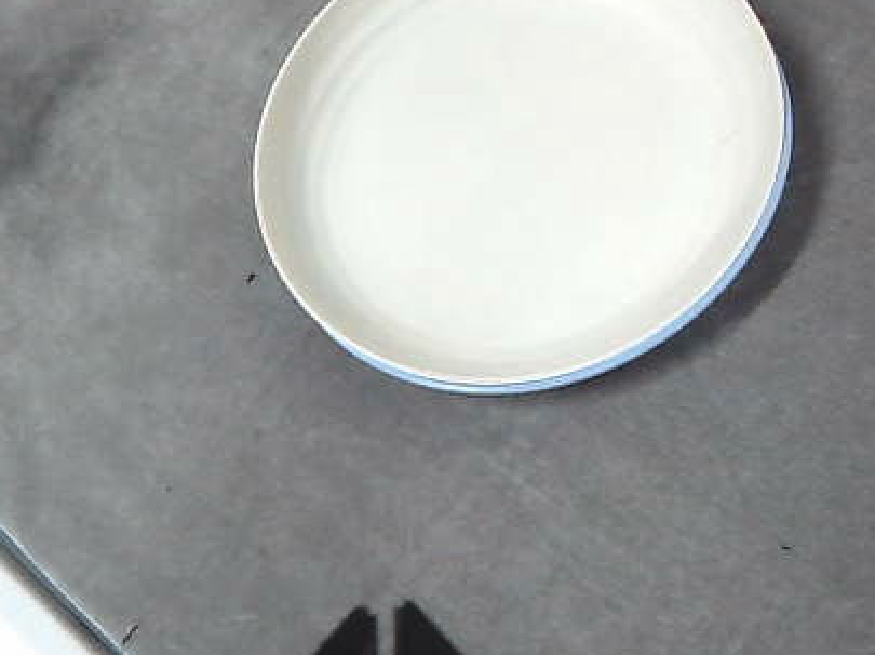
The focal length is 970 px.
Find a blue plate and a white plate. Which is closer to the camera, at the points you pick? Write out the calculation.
Blue plate: at (707, 299), depth: about 33.4 cm
White plate: at (523, 137), depth: about 40.2 cm
Comparison: 33.4 < 40.2
Closer: blue plate
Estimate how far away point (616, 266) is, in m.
0.36
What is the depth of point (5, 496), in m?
0.43
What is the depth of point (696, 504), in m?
0.33
